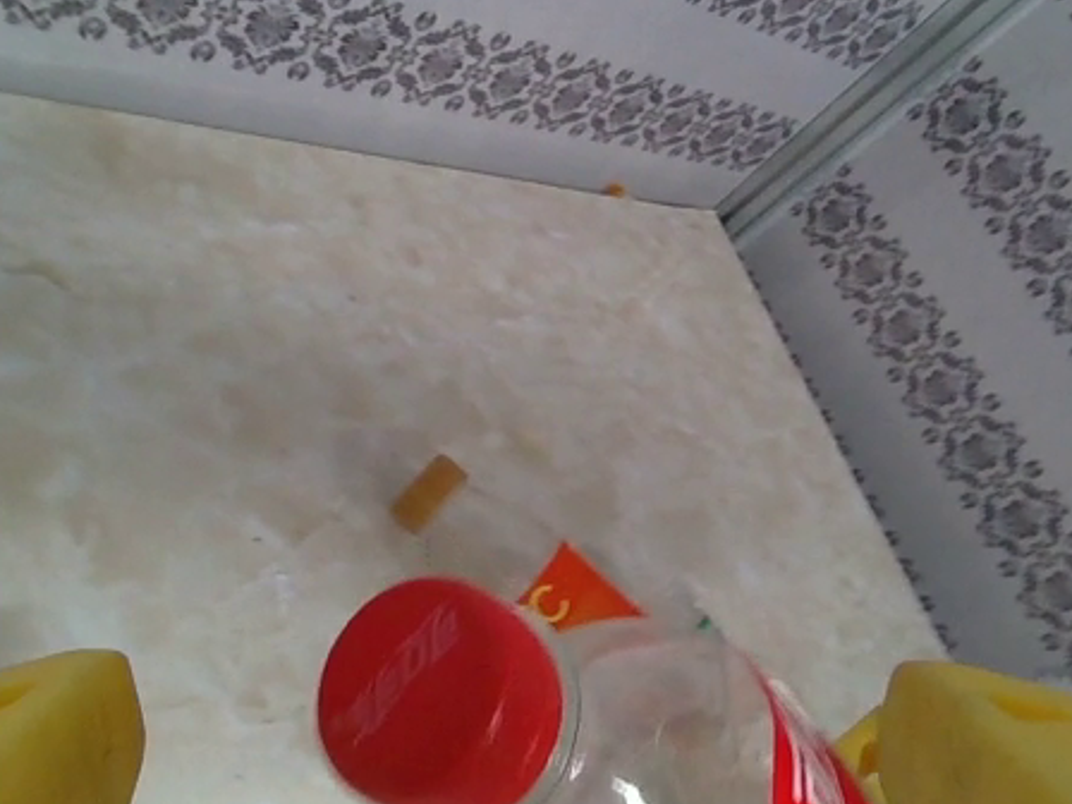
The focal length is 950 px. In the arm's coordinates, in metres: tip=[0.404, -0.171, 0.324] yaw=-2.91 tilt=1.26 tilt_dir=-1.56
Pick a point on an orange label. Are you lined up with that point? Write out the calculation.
Orange label: at (570, 592)
Where the gripper would land if lowered vertically: (377, 776)
Error right in the picture: about 0.203 m
Error up in the picture: about 0.181 m
Picture right, in the arm's axes = (cos(yaw), sin(yaw)) = (cos(-2.91), sin(-2.91)) = (-0.973, -0.230)
Picture up, in the arm's axes = (-sin(yaw), cos(yaw)) = (0.230, -0.973)
Move = error right * picture right + error up * picture up = 0.203 * (-0.973, -0.230) + 0.181 * (0.230, -0.973) = (-0.156, -0.223) m
Goal = tip + move = (0.404, -0.171) + (-0.156, -0.223) = (0.248, -0.394) m
Distance to move = sqrt((-0.156)^2 + (-0.223)^2) = 0.272 m
Lined up (within 0.02 m)? 0.272 >= 0.02, so no
